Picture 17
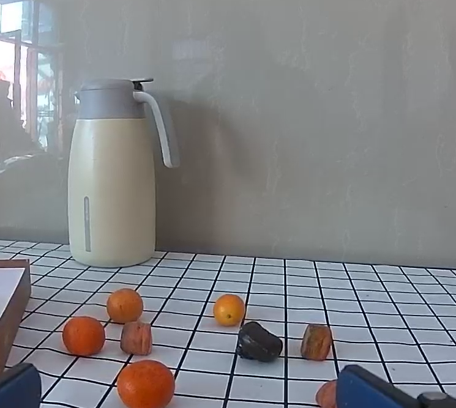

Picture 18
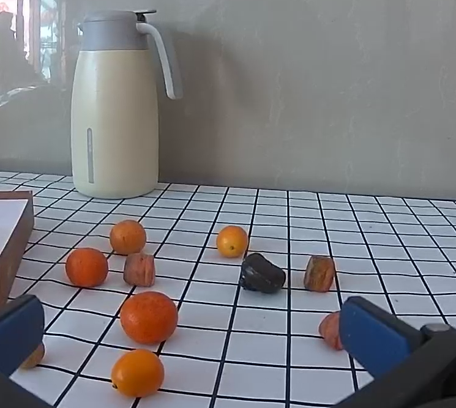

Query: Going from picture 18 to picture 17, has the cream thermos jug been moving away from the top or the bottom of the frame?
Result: the top
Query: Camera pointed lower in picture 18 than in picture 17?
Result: yes
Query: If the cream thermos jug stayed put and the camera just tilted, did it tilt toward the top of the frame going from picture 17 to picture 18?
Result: no
